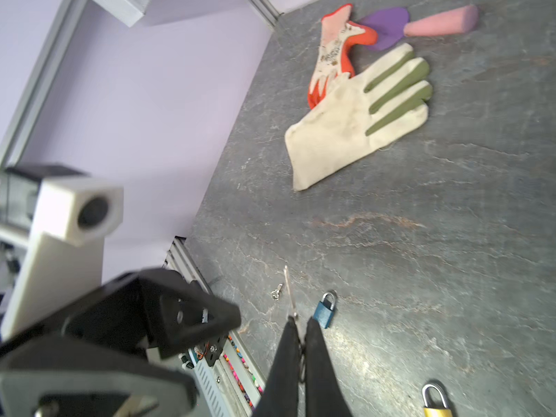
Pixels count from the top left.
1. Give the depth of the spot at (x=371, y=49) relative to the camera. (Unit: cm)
~38.4 cm.
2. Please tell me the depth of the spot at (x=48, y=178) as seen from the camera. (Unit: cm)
~13.3 cm.
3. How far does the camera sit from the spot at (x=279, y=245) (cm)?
~43.4 cm.
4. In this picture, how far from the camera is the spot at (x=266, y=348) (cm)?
~39.6 cm.
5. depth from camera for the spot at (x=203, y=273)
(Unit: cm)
~60.8 cm.
